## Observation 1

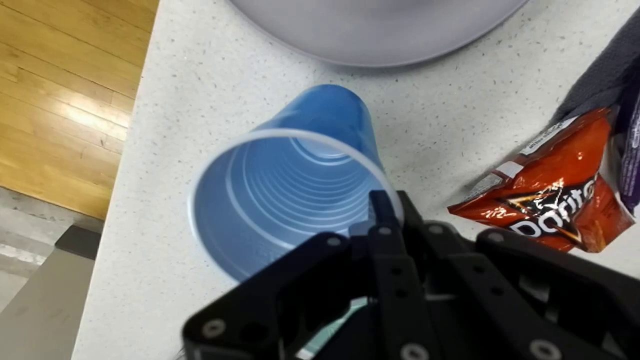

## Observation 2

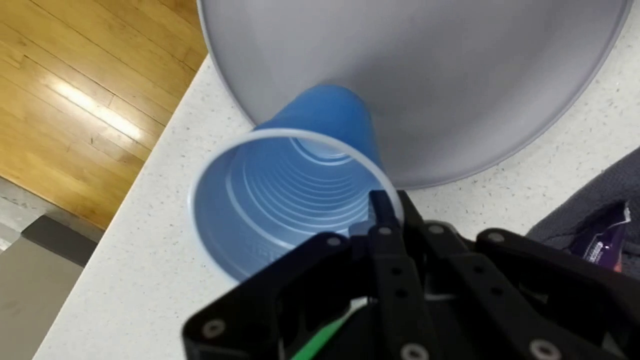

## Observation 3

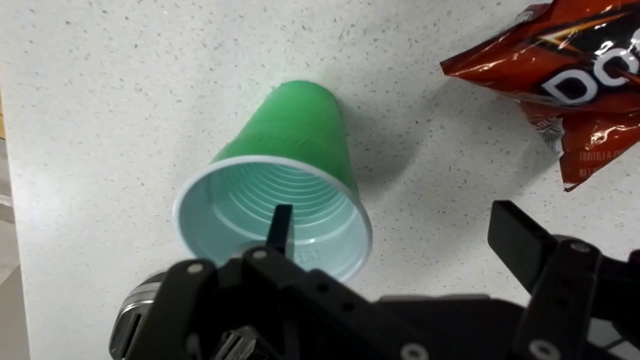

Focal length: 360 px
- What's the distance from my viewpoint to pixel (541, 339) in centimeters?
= 7.1
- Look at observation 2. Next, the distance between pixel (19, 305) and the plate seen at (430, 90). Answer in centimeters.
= 154.1
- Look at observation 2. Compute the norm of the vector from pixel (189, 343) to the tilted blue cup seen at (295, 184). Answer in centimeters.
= 14.6
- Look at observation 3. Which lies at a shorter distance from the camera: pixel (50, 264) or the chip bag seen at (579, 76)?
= chip bag seen at (579, 76)
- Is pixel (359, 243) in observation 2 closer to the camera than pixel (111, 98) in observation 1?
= yes
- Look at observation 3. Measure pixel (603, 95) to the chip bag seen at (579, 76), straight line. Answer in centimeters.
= 1.4
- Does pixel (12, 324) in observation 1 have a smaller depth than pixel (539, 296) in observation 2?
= no
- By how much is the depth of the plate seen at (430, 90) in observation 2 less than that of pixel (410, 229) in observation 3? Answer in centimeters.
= 6.0
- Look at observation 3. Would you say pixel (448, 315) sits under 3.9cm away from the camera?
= no
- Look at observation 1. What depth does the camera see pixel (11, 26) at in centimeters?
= 107.3
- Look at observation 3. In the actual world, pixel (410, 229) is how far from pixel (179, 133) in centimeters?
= 20.9
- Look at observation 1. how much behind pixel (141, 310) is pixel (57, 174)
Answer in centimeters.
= 91.4
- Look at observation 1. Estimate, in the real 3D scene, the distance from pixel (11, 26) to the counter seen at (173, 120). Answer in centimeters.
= 117.3
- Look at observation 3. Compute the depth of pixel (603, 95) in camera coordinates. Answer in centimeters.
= 16.3
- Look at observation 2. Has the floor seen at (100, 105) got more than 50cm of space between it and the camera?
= yes
